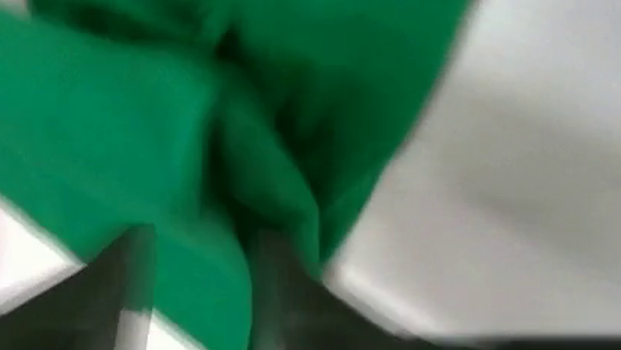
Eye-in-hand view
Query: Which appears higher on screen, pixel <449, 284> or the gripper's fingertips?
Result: the gripper's fingertips
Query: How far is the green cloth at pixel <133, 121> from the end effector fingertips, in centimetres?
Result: 8.2
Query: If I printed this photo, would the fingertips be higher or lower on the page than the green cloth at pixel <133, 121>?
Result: lower
